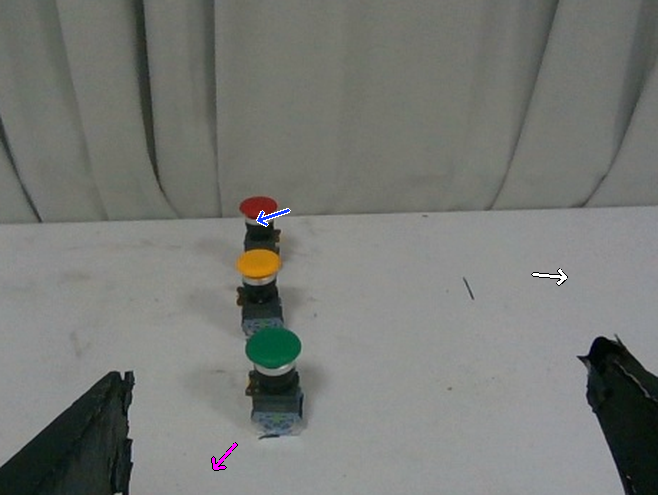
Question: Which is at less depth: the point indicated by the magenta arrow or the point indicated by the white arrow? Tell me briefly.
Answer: The point indicated by the magenta arrow is nearer the lens.

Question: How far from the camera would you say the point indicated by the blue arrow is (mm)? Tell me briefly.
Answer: 557 millimeters, roughly.

